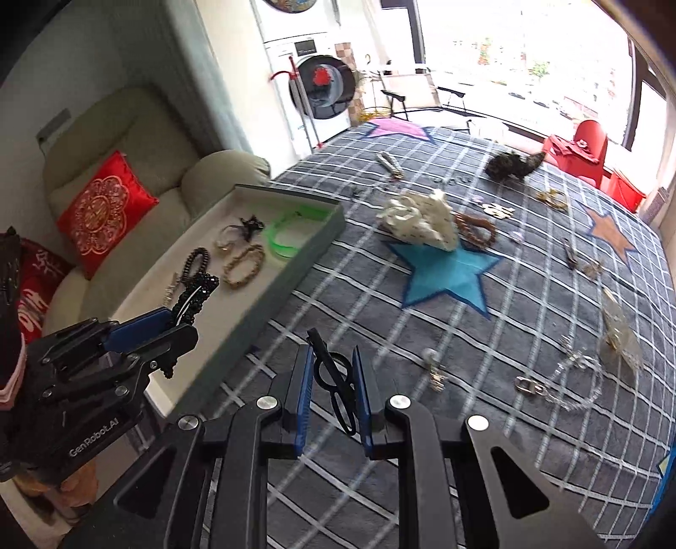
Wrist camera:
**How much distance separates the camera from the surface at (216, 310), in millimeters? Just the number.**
269

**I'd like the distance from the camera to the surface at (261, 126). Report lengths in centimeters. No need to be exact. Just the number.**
97

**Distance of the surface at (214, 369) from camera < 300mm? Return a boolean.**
true

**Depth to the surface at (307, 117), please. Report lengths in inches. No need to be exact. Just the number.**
44

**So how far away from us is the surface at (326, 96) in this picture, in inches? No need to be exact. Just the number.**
57

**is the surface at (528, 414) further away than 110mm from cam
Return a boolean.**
true

